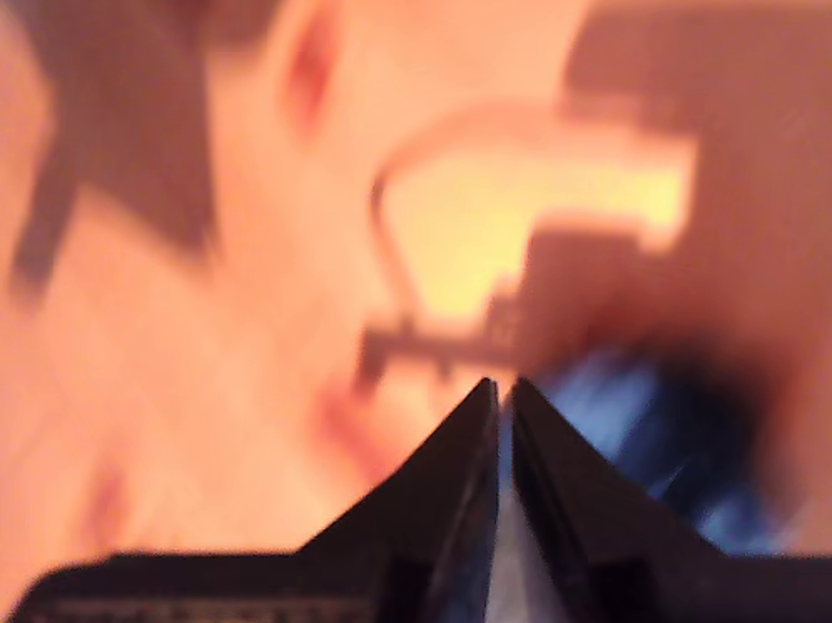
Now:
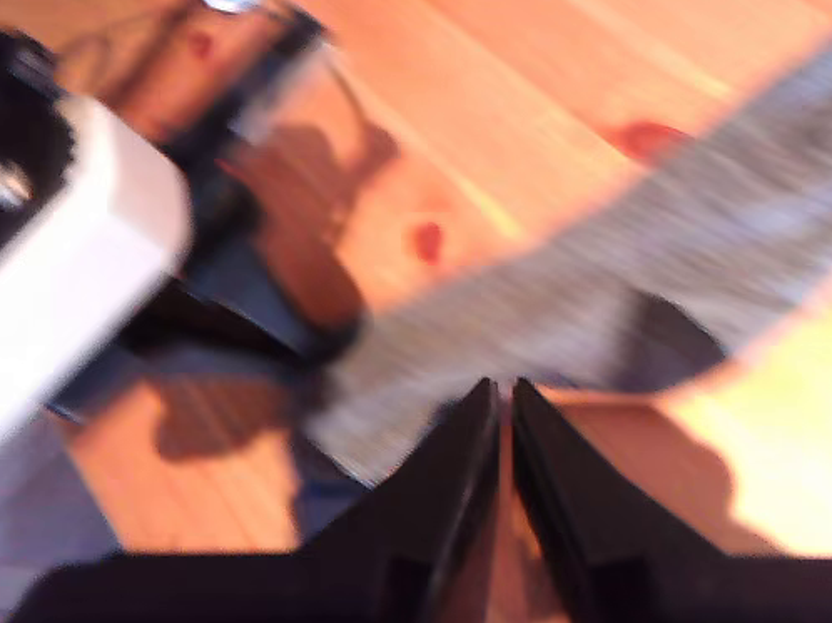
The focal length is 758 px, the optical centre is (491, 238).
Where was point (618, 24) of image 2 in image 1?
[338, 231]
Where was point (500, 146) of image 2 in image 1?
[194, 392]
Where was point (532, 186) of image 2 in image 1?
[223, 460]
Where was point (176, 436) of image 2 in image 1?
out of view
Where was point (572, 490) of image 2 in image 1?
on the gripper
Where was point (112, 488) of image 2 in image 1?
out of view
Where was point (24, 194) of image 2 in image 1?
out of view
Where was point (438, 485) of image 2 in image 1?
on the gripper
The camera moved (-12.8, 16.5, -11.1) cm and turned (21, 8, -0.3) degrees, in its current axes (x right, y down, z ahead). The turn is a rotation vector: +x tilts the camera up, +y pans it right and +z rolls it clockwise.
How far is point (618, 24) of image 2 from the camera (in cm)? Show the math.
In image 1: (338, 231)
Lens distortion: small
With the camera's turn undone = (338, 231) rotated by (-21, -8, 0.3) degrees = (207, 526)
Disparity in y = 526 − 24 = 502 px
Pixels from centre = 526 − 238 = 288 px
Depth = (focal length × move down − pixels from centre × move ahead) ÷ disparity = (758 × 16.5 − 288 × (-11.1)) ÷ 502 = (12507 − (-3196.8)) ÷ 502 = 15703.8 ÷ 502 = 31.3 cm
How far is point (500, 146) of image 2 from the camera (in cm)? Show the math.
In image 1: (194, 392)
Lens distortion: small
With the camera's turn undone = (194, 392) rotated by (-21, -8, 0.3) degrees = (-4, 746)
Disparity in y = 746 − 146 = 600 px
Pixels from centre = 746 − 238 = 508 px
Depth = (focal length × move down − pixels from centre × move ahead) ÷ disparity = (758 × 16.5 − 508 × (-11.1)) ÷ 600 = (12507 − (-5638.8)) ÷ 600 = 18145.8 ÷ 600 = 30.2 cm
